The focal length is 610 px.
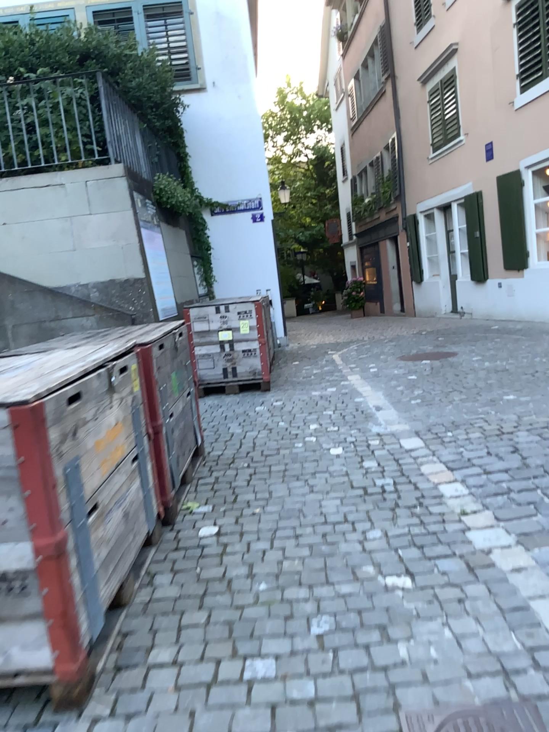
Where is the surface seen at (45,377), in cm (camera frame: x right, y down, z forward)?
(-73, 6, 195)

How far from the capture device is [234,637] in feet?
6.84

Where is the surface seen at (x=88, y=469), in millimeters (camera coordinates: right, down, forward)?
(-623, 375, 2043)

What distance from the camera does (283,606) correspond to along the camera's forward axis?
2.25m

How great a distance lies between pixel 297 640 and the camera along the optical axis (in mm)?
2041

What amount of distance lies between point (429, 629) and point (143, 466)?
4.66 ft

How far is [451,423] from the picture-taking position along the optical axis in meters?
4.34

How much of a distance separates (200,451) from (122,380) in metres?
1.84

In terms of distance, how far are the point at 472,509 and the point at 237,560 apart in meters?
1.14

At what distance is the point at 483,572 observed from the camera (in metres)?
2.33

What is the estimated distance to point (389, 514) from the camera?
294cm

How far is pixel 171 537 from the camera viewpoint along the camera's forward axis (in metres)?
2.93

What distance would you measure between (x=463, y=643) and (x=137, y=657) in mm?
1063

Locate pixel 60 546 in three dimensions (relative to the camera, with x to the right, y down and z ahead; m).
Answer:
(-0.61, 0.54, 1.73)

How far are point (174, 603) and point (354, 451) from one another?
191 cm

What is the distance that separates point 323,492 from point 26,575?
1.89m

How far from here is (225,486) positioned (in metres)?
3.58

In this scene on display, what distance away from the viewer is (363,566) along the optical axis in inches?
97.6
